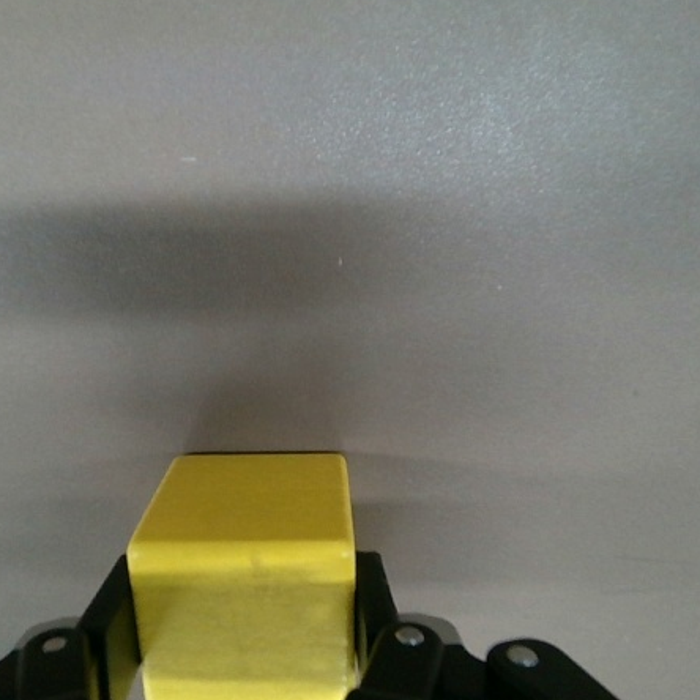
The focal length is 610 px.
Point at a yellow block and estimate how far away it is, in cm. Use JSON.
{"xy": [242, 587], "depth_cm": 12.6}
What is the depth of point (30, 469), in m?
0.18
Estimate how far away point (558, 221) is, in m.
0.15
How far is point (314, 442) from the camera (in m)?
0.17
